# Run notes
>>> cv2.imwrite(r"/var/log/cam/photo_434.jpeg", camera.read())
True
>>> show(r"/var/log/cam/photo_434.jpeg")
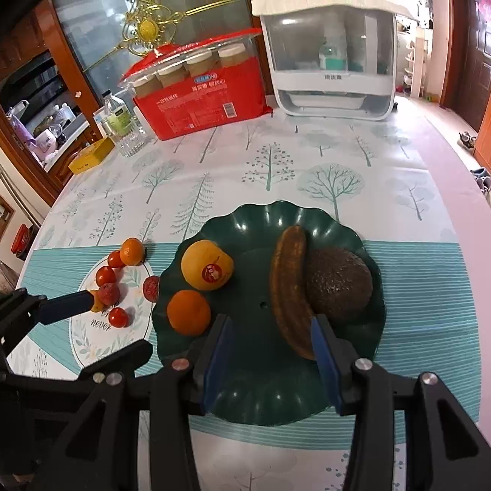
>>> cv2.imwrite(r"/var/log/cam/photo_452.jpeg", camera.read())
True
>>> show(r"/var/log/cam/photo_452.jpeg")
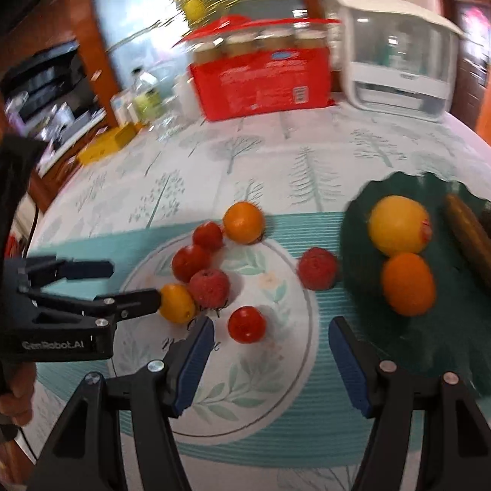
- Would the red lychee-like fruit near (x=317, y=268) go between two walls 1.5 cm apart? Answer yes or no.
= no
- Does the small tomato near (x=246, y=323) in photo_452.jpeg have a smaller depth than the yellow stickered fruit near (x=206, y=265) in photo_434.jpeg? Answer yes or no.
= yes
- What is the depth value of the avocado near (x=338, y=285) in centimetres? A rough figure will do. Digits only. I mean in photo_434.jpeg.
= 18
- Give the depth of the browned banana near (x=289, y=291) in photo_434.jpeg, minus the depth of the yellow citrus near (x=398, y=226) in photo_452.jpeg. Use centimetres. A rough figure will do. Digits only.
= 5
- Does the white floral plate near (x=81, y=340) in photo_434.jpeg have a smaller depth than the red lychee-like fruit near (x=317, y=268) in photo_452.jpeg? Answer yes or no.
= no
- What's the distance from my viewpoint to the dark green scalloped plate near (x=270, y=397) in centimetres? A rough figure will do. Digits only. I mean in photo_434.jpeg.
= 18
